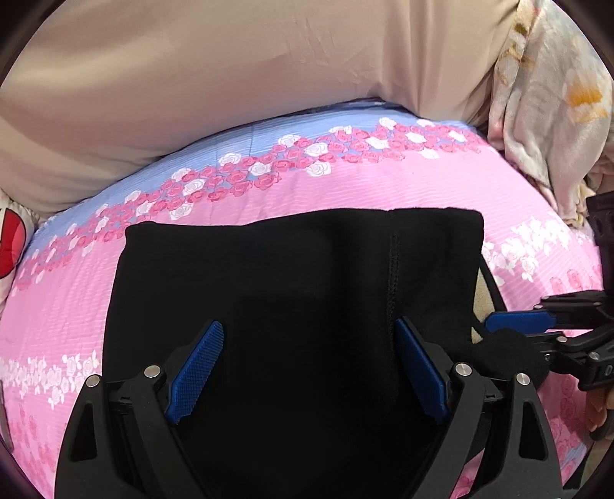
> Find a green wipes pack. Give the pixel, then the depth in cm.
green wipes pack not visible
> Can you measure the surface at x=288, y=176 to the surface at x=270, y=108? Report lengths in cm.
16.4
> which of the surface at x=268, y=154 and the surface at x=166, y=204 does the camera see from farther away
surface at x=268, y=154
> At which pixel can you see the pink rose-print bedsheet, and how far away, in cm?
x=345, y=184, 27.7 centimeters
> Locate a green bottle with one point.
green bottle not found
